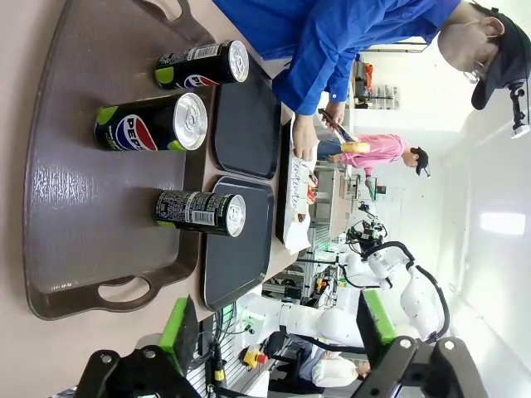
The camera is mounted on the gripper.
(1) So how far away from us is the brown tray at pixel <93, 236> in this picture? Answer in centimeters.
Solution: Approx. 29.3cm.
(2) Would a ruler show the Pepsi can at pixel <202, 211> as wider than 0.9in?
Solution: Yes.
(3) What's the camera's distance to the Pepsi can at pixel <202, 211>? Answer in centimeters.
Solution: Approx. 35.1cm.
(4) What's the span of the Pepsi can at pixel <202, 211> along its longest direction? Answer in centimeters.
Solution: Approx. 12.0cm.
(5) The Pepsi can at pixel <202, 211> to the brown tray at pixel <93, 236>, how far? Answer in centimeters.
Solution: Approx. 13.1cm.
